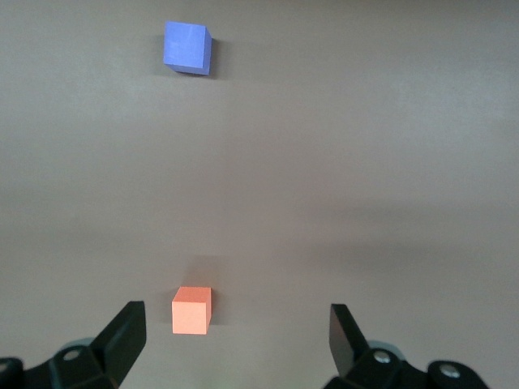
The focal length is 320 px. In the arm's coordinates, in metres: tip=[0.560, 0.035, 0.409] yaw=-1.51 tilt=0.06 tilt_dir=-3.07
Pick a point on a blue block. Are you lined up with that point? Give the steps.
Blue block: pixel (188, 40)
Spot straight below the gripper: (253, 189)
Gap right in the picture ~ -0.091 m
Gap up in the picture ~ 0.235 m
Picture right, in the arm's axes = (cos(yaw), sin(yaw)) = (cos(-1.51), sin(-1.51)) = (0.061, -0.998)
Picture up, in the arm's axes = (-sin(yaw), cos(yaw)) = (0.998, 0.061)
Move = gap right * picture right + gap up * picture up = -0.091 * (0.061, -0.998) + 0.235 * (0.998, 0.061) = (0.229, 0.105) m
Goal = tip + move = (0.560, 0.035) + (0.229, 0.105) = (0.789, 0.140) m
Distance to move = sqrt(0.229**2 + 0.105**2) = 0.252 m
Lined up (within 0.02 m)? 0.252 >= 0.02, so no
